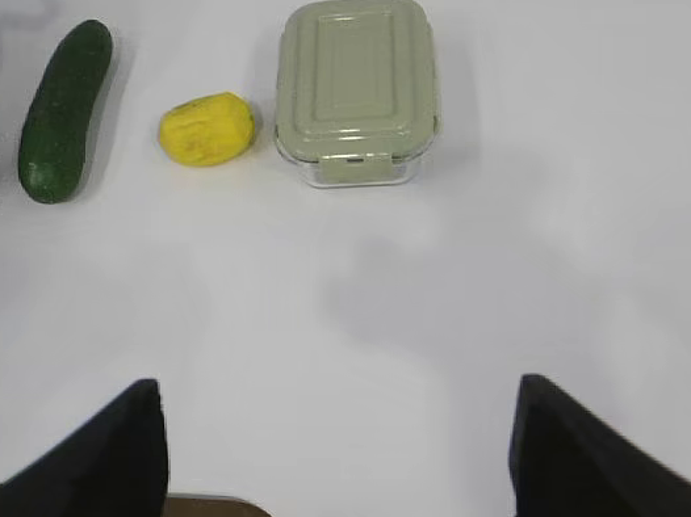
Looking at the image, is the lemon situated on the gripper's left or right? left
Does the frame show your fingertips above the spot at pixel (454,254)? nope
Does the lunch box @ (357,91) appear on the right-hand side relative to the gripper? yep
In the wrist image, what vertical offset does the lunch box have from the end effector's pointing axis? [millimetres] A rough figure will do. up 14
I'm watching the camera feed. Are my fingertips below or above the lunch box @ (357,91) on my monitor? below
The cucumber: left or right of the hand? left
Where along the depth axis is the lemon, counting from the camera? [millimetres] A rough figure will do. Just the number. 449
